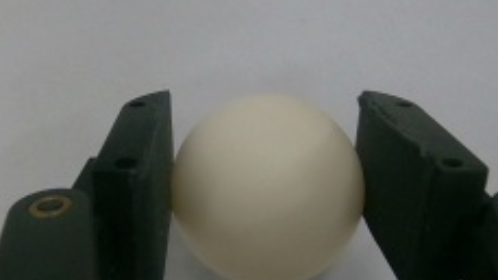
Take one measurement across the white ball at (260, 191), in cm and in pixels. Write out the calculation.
Physical size ≈ 3.6 cm
Edges: (172, 191), (362, 191)
Apparent size = 362 - 172 = 190 px
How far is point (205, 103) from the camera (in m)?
0.13
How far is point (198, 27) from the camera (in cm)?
13.2
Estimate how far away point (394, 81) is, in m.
0.14
